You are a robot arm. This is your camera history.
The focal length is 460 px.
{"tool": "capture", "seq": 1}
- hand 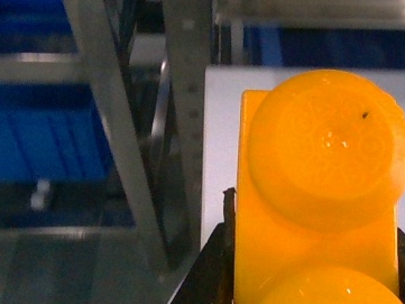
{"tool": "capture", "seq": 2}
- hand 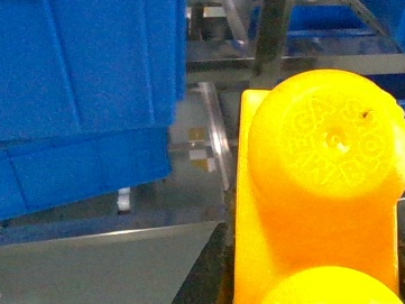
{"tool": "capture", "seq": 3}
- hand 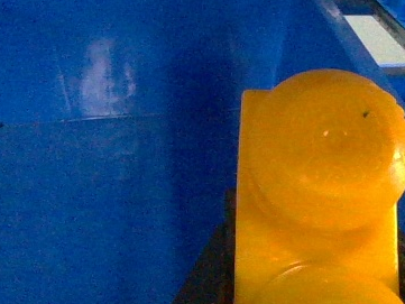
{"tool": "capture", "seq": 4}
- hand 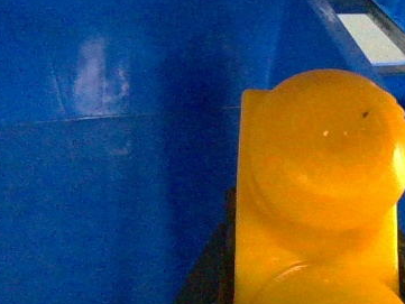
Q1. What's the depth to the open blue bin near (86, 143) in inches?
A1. ~19.6 in

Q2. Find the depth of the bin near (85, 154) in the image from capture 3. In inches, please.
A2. ~19.2 in

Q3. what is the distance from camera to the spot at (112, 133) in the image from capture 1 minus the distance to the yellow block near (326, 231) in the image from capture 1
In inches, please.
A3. ~20.4 in

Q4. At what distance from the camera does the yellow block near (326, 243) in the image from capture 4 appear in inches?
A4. ~2.9 in

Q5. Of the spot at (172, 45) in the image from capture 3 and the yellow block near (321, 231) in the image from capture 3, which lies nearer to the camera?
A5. The yellow block near (321, 231) in the image from capture 3

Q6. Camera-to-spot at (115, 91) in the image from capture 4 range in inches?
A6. ~19.9 in

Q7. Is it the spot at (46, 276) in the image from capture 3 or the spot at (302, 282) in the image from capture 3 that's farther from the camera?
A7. The spot at (46, 276) in the image from capture 3

